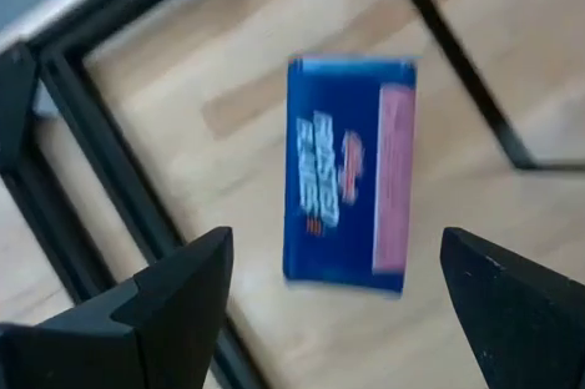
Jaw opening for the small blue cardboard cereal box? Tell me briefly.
It's about 38 mm across.

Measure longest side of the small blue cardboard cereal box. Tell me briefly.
About 69 mm, I think.

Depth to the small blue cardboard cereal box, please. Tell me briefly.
The camera is 121 mm from the small blue cardboard cereal box.

